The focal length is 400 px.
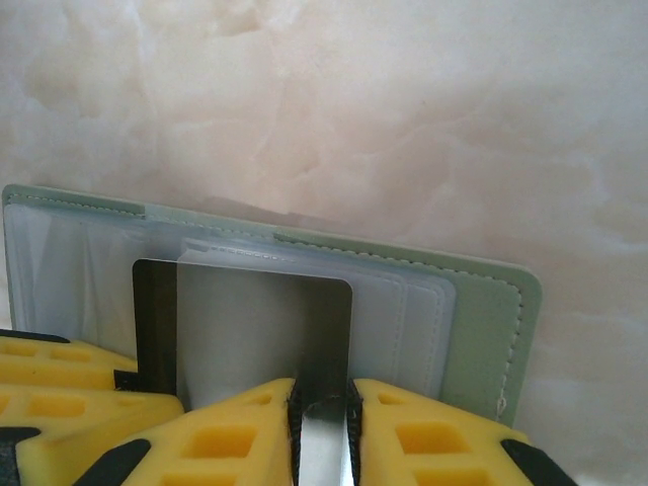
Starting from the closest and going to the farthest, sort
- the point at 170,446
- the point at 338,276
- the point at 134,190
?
the point at 170,446 → the point at 338,276 → the point at 134,190

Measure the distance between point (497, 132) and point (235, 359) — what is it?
0.080m

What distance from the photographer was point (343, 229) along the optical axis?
91mm

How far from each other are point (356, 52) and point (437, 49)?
1.7 cm

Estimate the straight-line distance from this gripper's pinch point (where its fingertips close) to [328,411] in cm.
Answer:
0.5

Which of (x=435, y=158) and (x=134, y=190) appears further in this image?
(x=134, y=190)

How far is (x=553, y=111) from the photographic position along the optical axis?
0.233ft

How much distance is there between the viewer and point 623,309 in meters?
0.072

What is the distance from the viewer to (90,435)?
0.072m

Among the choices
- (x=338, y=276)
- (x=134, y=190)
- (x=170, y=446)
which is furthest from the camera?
(x=134, y=190)

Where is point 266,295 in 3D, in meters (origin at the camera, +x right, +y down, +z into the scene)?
(-0.014, 0.011, 0.096)

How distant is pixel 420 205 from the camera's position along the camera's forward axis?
83 millimetres

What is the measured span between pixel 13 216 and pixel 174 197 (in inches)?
2.35

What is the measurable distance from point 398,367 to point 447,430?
0.020 metres

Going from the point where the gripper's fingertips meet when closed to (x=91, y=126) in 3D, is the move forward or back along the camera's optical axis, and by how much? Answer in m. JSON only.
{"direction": "forward", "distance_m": 0.023}

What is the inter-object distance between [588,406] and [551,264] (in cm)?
2.9

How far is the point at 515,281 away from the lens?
77 mm

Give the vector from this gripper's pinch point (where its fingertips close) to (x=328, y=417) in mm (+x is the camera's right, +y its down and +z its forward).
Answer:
(0, 6, 3)

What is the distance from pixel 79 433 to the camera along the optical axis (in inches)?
2.78

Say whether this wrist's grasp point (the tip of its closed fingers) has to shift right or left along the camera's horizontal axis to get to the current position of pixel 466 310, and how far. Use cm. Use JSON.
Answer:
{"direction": "right", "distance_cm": 2.8}

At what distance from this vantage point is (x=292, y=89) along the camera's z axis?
90 millimetres

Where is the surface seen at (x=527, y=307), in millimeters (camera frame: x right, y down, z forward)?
(40, 12, 77)

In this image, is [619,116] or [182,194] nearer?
[619,116]

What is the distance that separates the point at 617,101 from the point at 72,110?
136 mm

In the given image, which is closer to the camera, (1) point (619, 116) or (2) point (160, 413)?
(1) point (619, 116)

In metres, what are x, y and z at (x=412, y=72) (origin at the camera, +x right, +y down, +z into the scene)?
(0.018, -0.035, 0.079)

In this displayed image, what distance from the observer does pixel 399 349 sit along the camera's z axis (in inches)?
3.42
